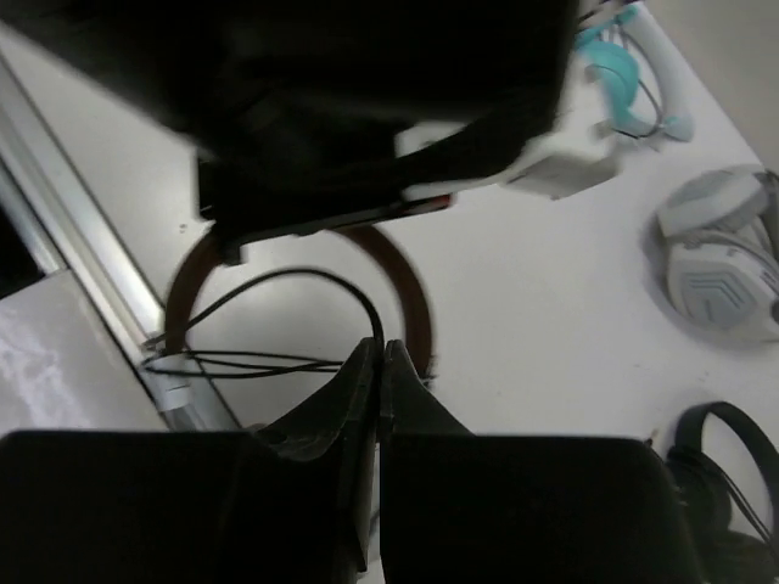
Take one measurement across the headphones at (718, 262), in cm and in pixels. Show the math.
True size ≈ 16.3 cm
Endpoints: (718, 170), (718, 331)
Apparent size = 331 - 170 = 161 px
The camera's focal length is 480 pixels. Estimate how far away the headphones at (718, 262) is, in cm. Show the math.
Depth = focal length · true size / apparent size = 480 · 16.3 / 161 = 48.6 cm
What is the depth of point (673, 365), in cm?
49.6
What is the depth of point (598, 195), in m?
0.525
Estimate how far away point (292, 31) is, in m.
0.076
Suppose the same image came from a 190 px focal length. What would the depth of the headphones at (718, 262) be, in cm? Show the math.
Depth = focal length · true size / apparent size = 190 · 16.3 / 161 = 19.2 cm
